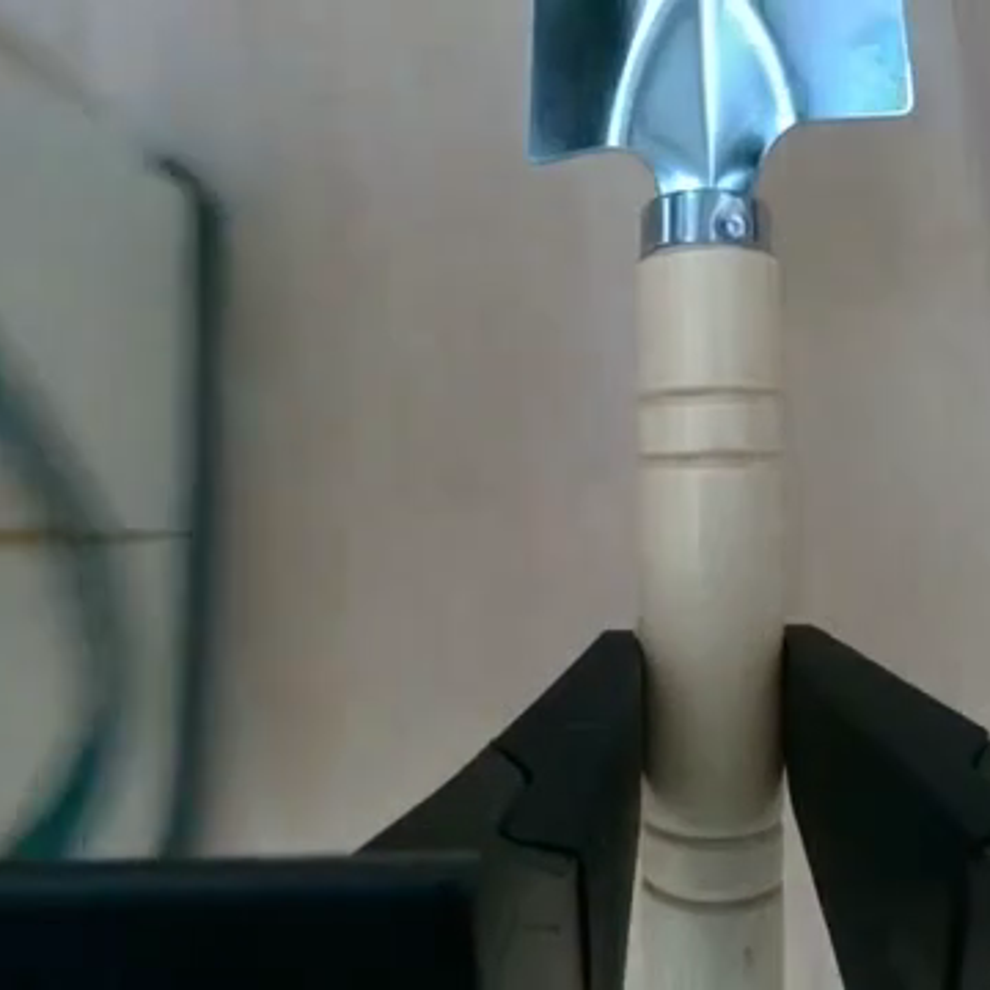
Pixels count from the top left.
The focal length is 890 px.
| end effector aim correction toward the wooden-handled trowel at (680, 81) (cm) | 0.3 to the left and 6.6 up |
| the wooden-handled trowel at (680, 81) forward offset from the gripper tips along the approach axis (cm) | 1.4 |
